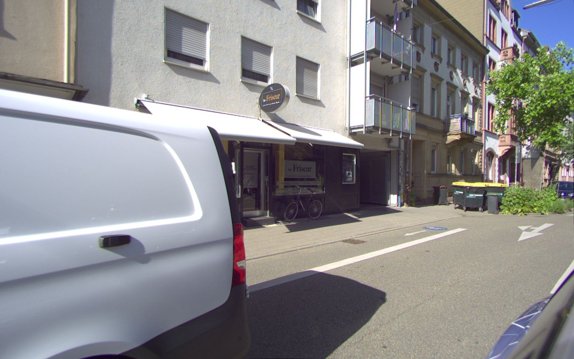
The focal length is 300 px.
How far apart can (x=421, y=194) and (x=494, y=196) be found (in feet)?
12.1

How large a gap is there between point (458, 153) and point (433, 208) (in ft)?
24.1

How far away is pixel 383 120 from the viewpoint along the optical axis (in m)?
11.5

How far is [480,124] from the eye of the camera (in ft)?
73.4

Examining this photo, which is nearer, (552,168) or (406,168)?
(406,168)

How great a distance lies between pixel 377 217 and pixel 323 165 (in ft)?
9.06

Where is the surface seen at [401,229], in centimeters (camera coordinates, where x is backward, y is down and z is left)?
(-915, 159, -366)

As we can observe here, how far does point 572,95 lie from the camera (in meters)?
13.0

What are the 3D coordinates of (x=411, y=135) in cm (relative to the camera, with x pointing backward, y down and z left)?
(-1544, -204, -669)

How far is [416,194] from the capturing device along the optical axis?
599 inches

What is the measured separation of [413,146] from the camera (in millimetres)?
17067

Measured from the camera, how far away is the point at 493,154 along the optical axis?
83.0ft

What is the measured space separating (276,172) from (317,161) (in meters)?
2.87

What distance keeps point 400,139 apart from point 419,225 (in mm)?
5950

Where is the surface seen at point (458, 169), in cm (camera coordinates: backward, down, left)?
(-1967, -43, -1163)

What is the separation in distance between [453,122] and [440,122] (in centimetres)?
83

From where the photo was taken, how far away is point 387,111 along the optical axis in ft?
38.0

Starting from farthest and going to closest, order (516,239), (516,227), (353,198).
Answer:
(353,198)
(516,227)
(516,239)

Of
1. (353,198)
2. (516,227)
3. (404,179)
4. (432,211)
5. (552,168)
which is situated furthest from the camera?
(552,168)

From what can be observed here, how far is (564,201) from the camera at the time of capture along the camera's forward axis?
13985 millimetres

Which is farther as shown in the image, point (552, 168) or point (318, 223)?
point (552, 168)

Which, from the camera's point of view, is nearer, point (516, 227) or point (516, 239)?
point (516, 239)

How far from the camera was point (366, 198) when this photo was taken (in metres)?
16.3
